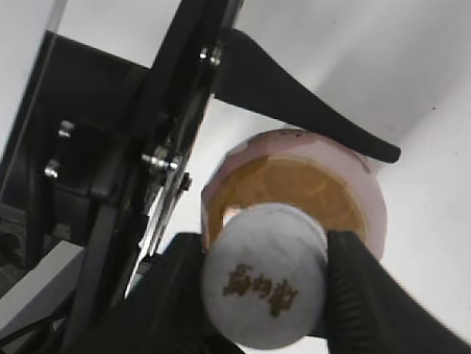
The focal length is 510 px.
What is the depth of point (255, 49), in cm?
16.6
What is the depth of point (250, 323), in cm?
11.0
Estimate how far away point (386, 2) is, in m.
0.311
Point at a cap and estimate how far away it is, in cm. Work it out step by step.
Position in the image: (264, 290)
Opposite edges: (260, 350), (268, 203)
Size in the image = √((268 - 260)² + (350 - 203)²) = 147 px
True size ≈ 3.2 cm
Depth = focal length × true size / size in the image = 510 × 3.2 / 147 = 11.1 cm
